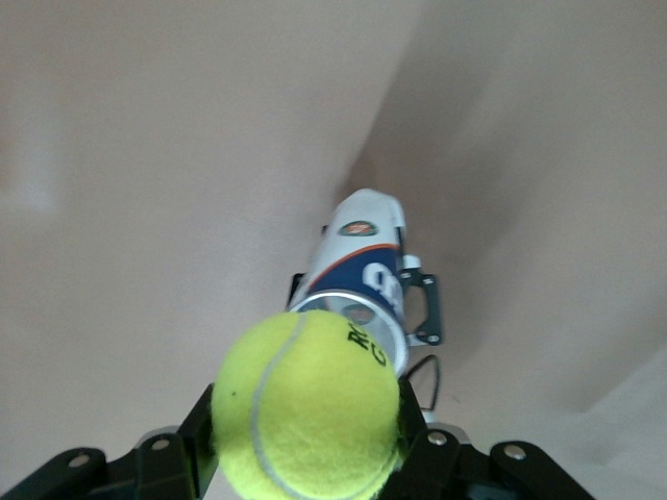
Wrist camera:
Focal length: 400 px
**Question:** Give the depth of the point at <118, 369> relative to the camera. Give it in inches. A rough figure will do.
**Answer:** 24 in

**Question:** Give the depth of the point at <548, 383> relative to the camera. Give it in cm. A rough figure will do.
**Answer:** 56 cm

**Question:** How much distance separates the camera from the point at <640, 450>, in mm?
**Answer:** 629 mm

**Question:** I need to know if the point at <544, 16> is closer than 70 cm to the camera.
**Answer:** Yes

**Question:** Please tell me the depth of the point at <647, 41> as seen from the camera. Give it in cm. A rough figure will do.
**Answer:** 34 cm

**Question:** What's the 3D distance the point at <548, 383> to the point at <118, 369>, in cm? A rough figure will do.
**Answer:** 64 cm

